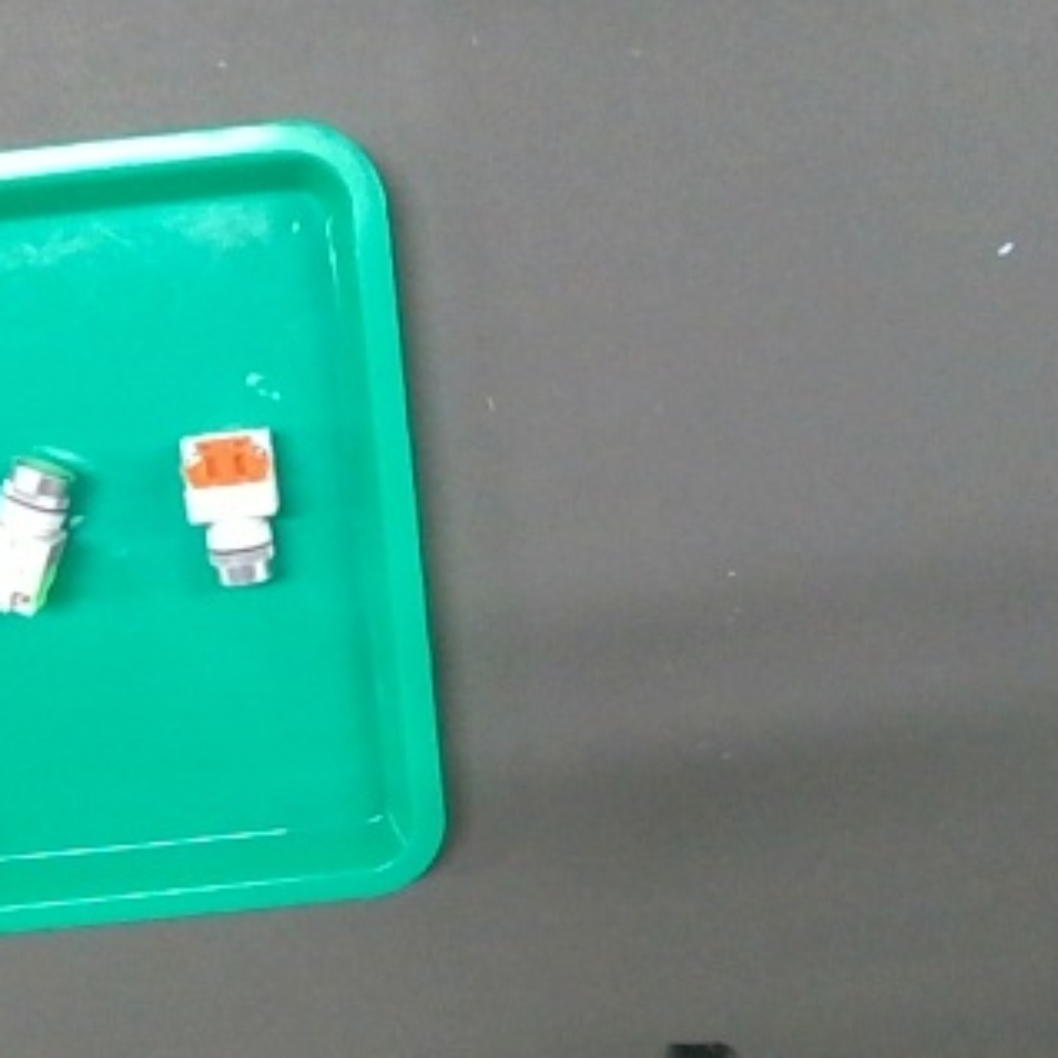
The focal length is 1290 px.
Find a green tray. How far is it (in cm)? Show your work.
Position in the image: (171, 746)
Edges: (49, 147), (133, 918)
Size in the image = sqrt((133 - 49)**2 + (918 - 147)**2) = 776 px
True size ~ 33.1 cm
Distance from the camera = focal length * true size / size in the image = 1290 * 33.1 / 776 = 55.0 cm
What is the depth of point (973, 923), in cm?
62.7
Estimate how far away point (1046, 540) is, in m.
0.577
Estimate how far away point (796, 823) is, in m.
0.611
